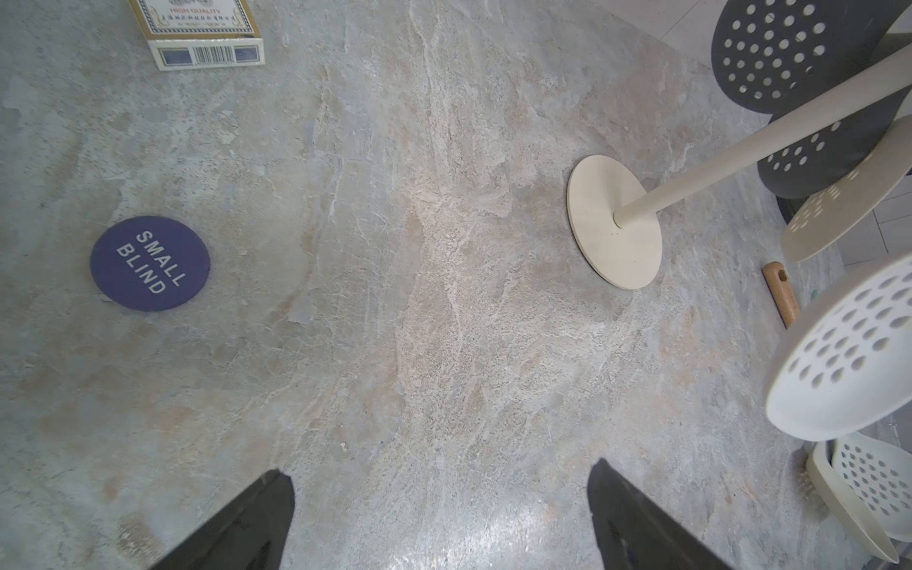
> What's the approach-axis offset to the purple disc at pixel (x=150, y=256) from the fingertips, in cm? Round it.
9 cm
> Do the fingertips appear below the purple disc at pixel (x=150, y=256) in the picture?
yes
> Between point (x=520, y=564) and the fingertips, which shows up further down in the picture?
point (x=520, y=564)
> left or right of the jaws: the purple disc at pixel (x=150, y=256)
left
